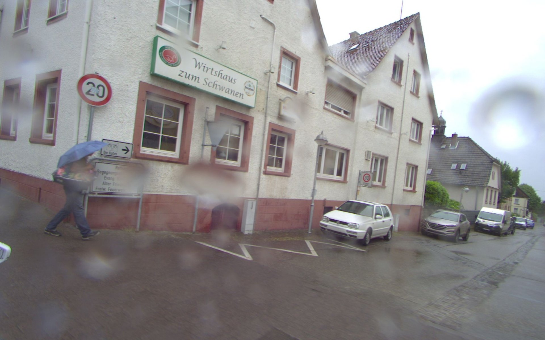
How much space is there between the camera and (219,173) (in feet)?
25.4

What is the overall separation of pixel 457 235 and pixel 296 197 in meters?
11.2

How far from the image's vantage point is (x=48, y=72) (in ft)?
21.1

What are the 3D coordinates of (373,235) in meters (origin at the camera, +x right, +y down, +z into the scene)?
(3.50, 1.95, 9.88)

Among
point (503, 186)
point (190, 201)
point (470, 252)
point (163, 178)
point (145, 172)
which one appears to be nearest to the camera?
point (145, 172)

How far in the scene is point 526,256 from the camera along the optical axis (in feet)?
49.1

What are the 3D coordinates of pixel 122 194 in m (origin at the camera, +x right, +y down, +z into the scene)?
(-3.17, 0.35, 5.89)

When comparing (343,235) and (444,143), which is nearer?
(343,235)

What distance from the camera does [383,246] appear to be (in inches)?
389

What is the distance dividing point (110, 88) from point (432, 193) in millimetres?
19617

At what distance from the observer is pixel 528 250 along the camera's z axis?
1841cm

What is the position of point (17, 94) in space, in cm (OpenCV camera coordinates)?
(-733, -229, 802)

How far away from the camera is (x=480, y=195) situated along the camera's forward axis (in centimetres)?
3101

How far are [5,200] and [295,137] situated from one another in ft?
26.2

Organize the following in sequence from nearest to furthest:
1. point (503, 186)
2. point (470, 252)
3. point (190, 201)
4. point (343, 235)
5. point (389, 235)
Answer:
point (190, 201) → point (343, 235) → point (389, 235) → point (470, 252) → point (503, 186)

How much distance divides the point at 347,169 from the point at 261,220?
5.67m

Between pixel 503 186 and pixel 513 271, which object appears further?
pixel 503 186

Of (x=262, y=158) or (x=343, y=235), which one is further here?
(x=343, y=235)

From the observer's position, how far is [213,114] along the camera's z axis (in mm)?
7445

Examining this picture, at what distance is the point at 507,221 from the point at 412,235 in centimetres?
1756

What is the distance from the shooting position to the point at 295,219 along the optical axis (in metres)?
10.3

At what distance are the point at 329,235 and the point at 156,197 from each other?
6.42m

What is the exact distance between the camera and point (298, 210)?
1042 cm
